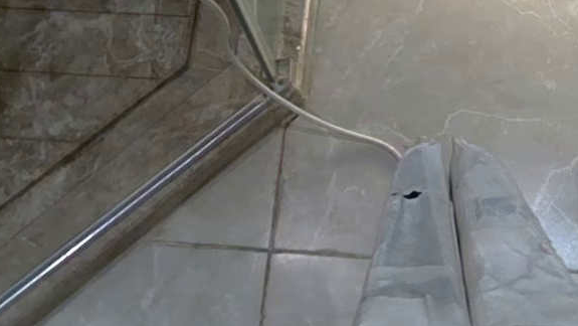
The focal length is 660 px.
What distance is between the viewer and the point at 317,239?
69.6 centimetres

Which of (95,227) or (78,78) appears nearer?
(95,227)

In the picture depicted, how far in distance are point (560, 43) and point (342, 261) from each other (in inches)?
13.72

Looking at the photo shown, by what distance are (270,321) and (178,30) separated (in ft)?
1.12

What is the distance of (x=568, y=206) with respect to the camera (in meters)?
0.66

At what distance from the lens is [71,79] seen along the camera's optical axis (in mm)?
775

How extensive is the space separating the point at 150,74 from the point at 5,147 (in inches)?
6.73

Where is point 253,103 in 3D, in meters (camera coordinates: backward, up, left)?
(-0.713, 0.062, 0.036)

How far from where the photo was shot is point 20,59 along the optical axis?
79.2cm

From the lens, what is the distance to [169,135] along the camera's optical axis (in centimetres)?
72.8

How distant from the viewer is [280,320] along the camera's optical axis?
0.68m

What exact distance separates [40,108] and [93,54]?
0.08 m

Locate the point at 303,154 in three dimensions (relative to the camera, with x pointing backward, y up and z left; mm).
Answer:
(-726, 8, -15)

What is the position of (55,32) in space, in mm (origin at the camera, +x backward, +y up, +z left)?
(-797, 145, 260)

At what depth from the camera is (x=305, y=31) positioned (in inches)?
28.95

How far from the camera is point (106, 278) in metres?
0.72

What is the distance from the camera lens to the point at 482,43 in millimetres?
733

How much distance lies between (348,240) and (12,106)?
0.40m

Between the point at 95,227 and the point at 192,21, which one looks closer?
the point at 95,227

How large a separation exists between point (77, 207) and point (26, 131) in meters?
0.11
